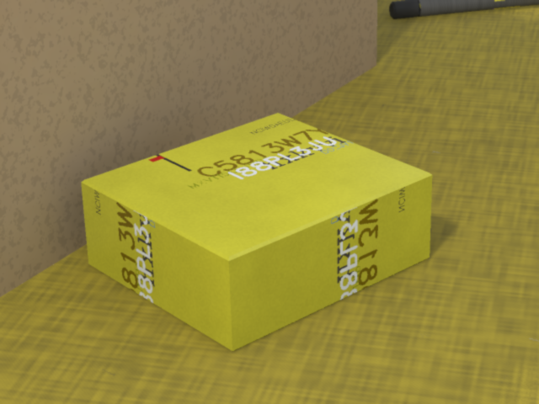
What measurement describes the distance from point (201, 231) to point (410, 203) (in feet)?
0.230

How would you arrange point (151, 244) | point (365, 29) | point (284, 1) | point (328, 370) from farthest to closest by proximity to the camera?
point (365, 29) → point (284, 1) → point (151, 244) → point (328, 370)

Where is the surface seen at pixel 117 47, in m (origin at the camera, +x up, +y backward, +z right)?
(0.050, -0.422, -0.049)

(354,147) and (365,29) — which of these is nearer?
(354,147)

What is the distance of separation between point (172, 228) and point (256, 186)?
3.6cm

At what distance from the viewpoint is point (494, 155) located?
489mm

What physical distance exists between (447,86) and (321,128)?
0.071 metres

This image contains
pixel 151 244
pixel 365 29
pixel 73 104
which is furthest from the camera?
pixel 365 29

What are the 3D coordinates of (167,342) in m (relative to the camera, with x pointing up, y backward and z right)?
(-0.040, -0.374, -0.029)

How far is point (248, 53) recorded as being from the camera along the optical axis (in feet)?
1.609

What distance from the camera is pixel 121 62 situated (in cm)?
42.6

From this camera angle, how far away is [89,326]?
0.383 m

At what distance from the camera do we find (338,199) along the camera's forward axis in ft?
1.270

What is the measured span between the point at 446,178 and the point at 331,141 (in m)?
0.064

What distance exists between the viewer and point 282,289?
37.3cm

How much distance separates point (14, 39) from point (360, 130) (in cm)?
17.4

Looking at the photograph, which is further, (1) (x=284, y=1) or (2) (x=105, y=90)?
(1) (x=284, y=1)

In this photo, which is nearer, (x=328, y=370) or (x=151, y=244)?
(x=328, y=370)

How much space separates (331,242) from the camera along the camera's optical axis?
0.381 metres

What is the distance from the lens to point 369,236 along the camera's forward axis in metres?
0.392

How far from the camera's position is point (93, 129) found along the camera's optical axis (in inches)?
16.57

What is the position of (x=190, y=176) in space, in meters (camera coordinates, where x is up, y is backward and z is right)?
(0.008, -0.404, -0.024)

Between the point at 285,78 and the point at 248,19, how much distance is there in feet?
0.133
